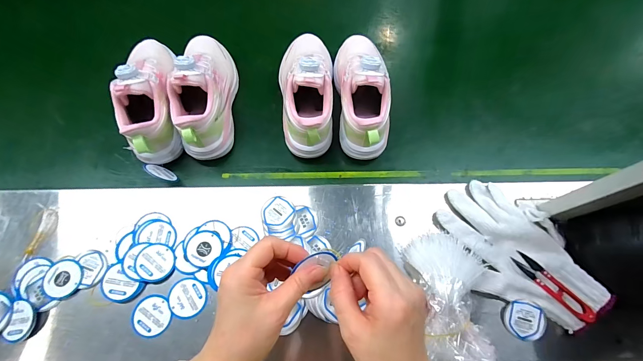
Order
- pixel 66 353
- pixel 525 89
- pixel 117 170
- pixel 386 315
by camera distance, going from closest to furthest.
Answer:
pixel 386 315 < pixel 66 353 < pixel 117 170 < pixel 525 89

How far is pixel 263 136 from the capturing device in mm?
504

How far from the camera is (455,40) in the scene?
0.595 metres

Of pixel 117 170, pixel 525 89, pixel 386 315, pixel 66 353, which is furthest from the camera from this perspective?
pixel 525 89

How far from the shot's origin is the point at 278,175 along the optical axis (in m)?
0.483

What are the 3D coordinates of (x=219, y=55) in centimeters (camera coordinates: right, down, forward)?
(-16.6, -20.1, 49.7)

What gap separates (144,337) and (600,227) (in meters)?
0.574

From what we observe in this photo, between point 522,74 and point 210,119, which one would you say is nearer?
point 210,119

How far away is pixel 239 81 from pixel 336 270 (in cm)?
39.8

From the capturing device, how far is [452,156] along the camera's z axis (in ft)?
1.646

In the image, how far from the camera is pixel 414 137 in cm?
51.6

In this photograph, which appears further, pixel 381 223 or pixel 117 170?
pixel 117 170

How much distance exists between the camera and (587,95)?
56.1 centimetres

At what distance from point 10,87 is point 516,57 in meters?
0.923

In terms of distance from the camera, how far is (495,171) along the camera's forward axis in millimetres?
489

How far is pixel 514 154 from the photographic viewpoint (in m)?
0.504

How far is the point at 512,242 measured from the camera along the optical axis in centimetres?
41.1

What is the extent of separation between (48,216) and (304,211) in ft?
1.164

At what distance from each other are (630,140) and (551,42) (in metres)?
0.258

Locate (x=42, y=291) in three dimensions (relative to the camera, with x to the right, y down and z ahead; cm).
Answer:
(-35.4, 14.1, 38.0)

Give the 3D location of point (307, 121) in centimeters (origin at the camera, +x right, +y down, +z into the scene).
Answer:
(-1.8, -7.8, 40.8)

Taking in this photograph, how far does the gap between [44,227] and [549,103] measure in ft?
2.687
